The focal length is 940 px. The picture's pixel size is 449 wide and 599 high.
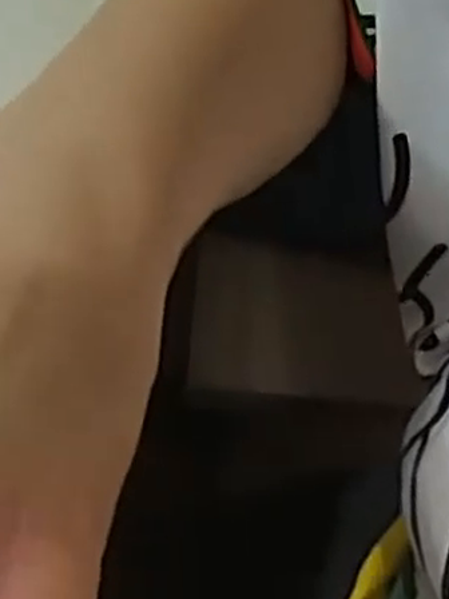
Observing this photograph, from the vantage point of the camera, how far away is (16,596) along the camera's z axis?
0.145 m

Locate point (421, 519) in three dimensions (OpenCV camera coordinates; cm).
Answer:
(4.9, 5.5, 25.1)

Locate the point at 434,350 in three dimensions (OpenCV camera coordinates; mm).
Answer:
(73, 18, 342)

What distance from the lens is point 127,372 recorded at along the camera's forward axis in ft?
0.555

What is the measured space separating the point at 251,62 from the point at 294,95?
0.027m

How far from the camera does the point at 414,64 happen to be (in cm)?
29.2

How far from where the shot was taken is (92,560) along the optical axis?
15.4cm

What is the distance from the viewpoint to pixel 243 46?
0.871 ft

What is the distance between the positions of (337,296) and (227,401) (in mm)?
125

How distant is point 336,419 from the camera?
0.685 metres

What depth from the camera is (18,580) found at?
146mm

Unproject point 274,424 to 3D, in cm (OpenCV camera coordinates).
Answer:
(3.3, 8.6, 66.7)

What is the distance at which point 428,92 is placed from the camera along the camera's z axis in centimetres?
29.6

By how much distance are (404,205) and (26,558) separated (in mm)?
220

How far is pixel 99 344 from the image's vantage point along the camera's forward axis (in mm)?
165
